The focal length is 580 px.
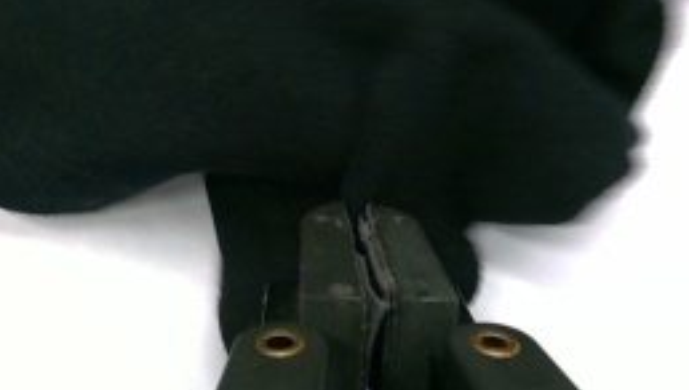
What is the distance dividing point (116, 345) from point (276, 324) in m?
0.076

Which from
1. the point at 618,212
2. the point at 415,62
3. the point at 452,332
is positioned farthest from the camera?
the point at 618,212

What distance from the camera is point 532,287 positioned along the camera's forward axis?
0.143 m

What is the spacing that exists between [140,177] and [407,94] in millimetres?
60

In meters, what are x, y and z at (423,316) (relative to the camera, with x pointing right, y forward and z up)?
(0.010, 0.076, -0.016)

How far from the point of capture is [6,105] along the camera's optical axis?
123 millimetres

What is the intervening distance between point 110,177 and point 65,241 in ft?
0.072

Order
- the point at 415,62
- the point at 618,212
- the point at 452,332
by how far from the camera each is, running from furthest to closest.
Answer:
the point at 618,212 > the point at 415,62 > the point at 452,332

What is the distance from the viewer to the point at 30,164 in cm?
12.4

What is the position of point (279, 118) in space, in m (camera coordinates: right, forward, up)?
(-0.013, 0.117, 0.015)

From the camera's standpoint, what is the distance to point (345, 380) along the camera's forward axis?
7.7 cm

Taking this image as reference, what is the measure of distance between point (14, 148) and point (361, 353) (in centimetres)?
9.4

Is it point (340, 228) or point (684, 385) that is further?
point (684, 385)

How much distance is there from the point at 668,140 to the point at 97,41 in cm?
15.3

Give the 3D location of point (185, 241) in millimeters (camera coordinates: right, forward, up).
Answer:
(-37, 134, -11)

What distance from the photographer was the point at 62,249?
0.430 feet

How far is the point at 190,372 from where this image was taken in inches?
5.11

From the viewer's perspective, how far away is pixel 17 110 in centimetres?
12.3

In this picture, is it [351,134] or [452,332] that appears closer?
[452,332]

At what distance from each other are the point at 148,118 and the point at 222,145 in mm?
16

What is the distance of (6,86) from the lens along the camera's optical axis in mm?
123

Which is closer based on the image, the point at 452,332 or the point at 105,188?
the point at 452,332

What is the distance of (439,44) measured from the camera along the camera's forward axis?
112mm
